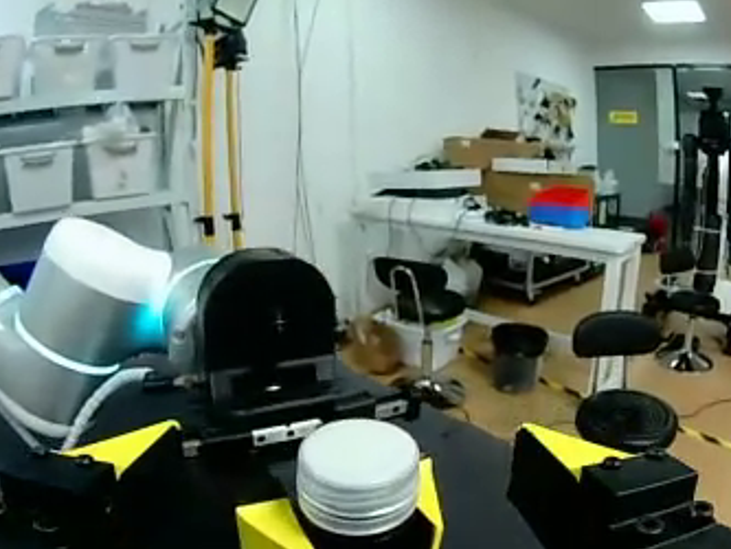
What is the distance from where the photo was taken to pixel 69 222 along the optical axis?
28.9 cm

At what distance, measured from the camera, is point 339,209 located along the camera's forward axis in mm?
2849

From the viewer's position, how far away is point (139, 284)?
0.31m

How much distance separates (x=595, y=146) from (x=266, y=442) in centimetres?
628.7

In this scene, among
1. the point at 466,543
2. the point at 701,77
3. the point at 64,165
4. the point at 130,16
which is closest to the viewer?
the point at 466,543

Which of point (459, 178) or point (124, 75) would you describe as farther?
point (459, 178)

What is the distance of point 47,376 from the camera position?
269 mm

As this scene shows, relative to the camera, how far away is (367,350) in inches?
91.66

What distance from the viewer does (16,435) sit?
0.40 meters

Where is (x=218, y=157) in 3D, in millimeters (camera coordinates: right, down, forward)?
(-746, -598, 2222)

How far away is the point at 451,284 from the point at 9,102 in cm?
257.0

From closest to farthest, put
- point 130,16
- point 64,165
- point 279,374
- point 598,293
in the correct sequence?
point 279,374
point 64,165
point 130,16
point 598,293

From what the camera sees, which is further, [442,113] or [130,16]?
[442,113]

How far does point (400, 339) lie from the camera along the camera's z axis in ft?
7.58

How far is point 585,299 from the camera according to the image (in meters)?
3.24

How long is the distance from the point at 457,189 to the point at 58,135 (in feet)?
6.54

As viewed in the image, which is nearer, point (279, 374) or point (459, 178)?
point (279, 374)

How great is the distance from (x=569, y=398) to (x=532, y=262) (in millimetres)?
1395

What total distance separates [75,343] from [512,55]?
4.46 metres

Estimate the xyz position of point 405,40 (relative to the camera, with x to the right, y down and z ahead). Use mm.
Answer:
(289, -1662, 2994)

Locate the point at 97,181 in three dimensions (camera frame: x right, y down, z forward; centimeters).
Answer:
(-97.3, -34.0, 146.1)

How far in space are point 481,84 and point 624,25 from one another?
7.266 feet

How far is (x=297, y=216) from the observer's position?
2.66 meters
